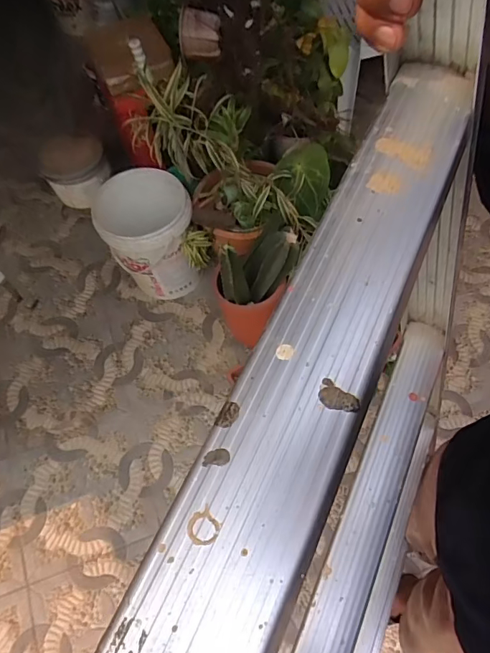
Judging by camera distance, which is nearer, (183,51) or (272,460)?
(272,460)

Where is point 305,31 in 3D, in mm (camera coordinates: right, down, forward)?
(230, -1053, 1662)

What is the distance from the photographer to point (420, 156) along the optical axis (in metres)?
0.225

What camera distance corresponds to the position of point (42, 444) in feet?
5.051

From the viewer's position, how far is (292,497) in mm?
155

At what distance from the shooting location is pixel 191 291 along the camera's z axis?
1748 millimetres

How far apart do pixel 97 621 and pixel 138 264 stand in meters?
1.089

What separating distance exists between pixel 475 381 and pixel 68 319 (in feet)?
4.944

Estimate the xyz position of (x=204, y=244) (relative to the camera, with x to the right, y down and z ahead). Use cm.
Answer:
(-12.6, -27.3, 156.2)

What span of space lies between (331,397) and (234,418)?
37 mm

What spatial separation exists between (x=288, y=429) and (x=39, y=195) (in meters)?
2.264

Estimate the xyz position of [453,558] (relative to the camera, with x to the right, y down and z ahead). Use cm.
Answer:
(26.6, 29.7, 52.6)

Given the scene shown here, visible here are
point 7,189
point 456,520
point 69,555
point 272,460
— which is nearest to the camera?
point 272,460

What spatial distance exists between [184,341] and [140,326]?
0.184m

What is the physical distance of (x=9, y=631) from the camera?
4.299 feet

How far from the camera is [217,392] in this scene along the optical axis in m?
1.553

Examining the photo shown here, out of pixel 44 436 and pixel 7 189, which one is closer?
pixel 44 436

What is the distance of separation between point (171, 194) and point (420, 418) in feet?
4.585

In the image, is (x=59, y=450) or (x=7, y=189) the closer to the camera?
(x=59, y=450)

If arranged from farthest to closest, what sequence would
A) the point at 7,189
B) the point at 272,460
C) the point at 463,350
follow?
1. the point at 7,189
2. the point at 463,350
3. the point at 272,460

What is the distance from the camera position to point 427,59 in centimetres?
25.7

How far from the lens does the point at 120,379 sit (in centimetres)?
162.9

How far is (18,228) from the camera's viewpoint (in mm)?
2115
